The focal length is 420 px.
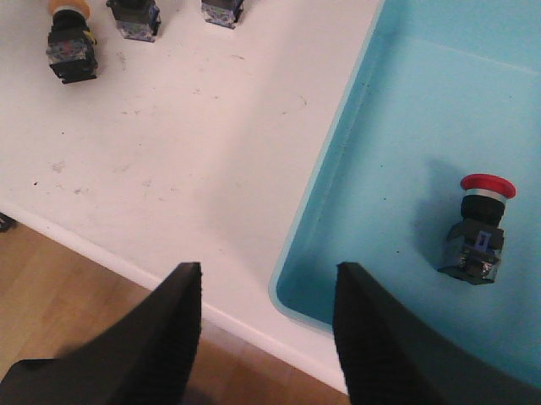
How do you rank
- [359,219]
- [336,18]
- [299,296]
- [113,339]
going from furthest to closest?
[336,18]
[359,219]
[299,296]
[113,339]

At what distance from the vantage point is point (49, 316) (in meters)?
1.094

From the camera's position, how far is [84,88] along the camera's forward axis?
0.408 m

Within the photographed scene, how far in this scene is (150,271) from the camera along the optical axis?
33.7 cm

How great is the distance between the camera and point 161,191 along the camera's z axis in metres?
0.364

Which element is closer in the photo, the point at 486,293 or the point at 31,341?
the point at 486,293

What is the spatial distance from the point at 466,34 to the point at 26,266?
1.191 m

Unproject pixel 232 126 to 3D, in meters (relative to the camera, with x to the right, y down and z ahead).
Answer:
(-0.034, -0.062, 0.390)

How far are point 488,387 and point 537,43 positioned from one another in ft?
1.340

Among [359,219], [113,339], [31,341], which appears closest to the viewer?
[113,339]

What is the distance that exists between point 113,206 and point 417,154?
26.7 cm

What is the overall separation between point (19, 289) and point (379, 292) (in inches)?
49.79

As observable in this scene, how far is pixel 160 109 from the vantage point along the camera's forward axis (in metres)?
0.398

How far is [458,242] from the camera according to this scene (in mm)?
300

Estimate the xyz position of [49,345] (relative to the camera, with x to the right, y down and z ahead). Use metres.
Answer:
(-0.554, 0.388, 1.065)

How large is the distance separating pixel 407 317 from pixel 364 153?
294mm

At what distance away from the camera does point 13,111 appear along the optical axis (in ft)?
1.309

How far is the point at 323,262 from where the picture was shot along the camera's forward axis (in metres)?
0.327

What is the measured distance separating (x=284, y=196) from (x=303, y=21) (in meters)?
0.201

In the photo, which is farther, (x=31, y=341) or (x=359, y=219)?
(x=31, y=341)

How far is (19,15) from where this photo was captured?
0.442 metres

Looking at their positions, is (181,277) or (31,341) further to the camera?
(31,341)

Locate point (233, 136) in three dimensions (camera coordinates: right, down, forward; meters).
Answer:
(-0.032, -0.053, 0.386)
